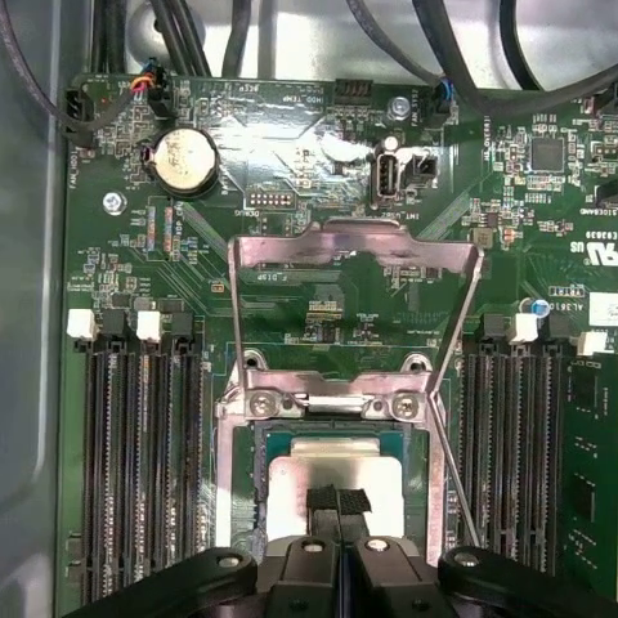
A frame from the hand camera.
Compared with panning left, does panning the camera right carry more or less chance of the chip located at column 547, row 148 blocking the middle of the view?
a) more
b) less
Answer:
a)
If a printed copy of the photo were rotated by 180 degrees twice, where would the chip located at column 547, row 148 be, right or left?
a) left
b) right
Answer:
b)
